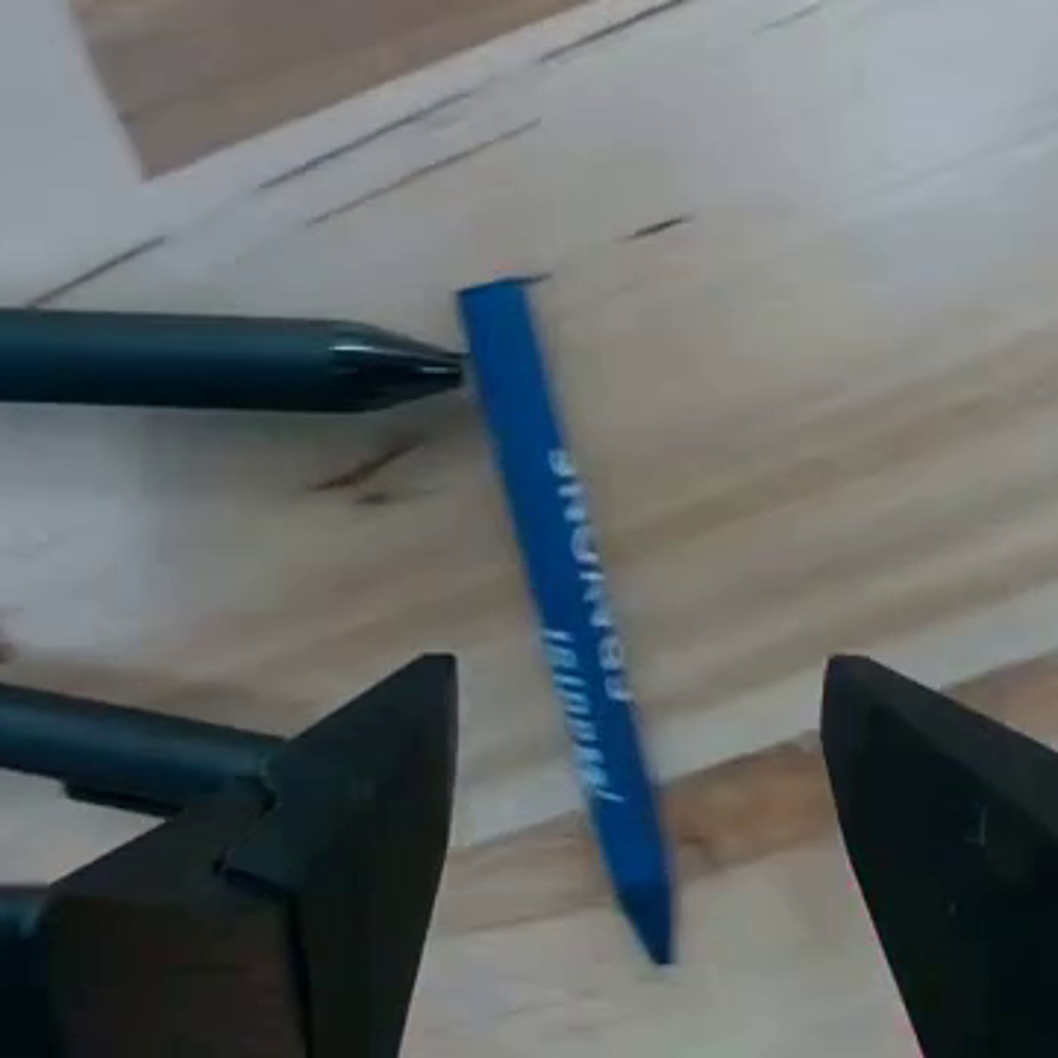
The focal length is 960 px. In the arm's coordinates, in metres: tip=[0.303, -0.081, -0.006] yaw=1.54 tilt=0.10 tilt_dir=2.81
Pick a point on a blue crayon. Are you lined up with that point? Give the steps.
Blue crayon: at (571, 621)
Going straight down, the gripper lands at: (651, 675)
Gap right in the image ≈ -0.009 m
Gap up in the image ≈ 0.009 m
Image right, in the arm's axes = (cos(yaw), sin(yaw)) = (cos(1.54), sin(1.54)) = (0.031, 1.000)
Image up, in the arm's axes = (-sin(yaw), cos(yaw)) = (-1.000, 0.031)
Move = gap right × image right + gap up × image up = -0.009 × (0.031, 1.000) + 0.009 × (-1.000, 0.031) = (-0.009, -0.009) m
New position = tip + move = (0.303, -0.081) + (-0.009, -0.009) = (0.294, -0.090) m
Length of the move = √((-0.009)² + (-0.009)²) = 0.013 m
Lined up (within 0.02 m)? 0.013 < 0.02, so yes
